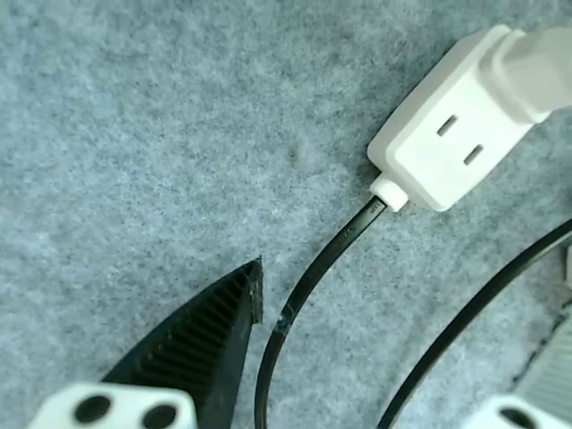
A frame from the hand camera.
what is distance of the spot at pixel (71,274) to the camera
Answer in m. approximately 0.125m
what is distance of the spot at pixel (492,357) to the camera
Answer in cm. approximately 15.5cm
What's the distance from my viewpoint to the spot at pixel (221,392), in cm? approximately 9.1cm
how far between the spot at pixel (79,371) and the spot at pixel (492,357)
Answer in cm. approximately 14.9cm
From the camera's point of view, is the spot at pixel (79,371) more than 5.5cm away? yes
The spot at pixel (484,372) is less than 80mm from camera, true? no
